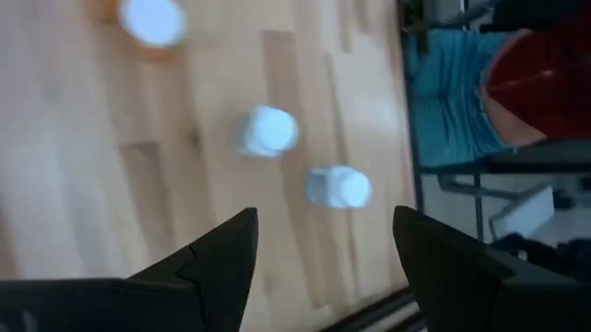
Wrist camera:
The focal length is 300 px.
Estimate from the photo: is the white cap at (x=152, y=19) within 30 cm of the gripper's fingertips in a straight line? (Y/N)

Y

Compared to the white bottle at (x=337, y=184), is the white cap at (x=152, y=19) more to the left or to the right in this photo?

Left

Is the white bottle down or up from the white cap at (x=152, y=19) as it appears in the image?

Down

